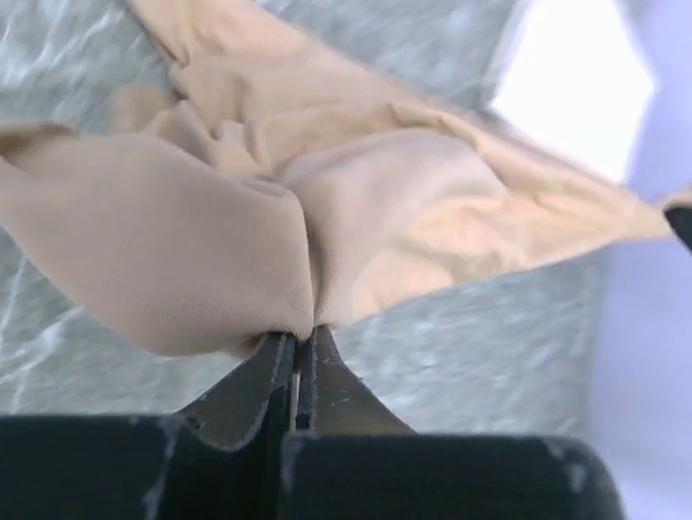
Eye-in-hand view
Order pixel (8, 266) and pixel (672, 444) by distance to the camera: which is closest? Pixel (8, 266) is in front.
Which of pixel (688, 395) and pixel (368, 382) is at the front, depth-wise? Pixel (368, 382).
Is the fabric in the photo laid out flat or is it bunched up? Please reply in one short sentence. The fabric is bunched up and creased.
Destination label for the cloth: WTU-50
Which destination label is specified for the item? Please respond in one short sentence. The specified destination label is WTU-50.
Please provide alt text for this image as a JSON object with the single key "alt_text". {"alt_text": "A gripper pinching a piece of beige cloth above a grey, marble-patterned surface."}
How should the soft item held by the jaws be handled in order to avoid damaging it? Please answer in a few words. Grip gently and avoid pulling hard.
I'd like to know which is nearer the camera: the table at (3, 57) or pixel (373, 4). The table at (3, 57) is closer to the camera.
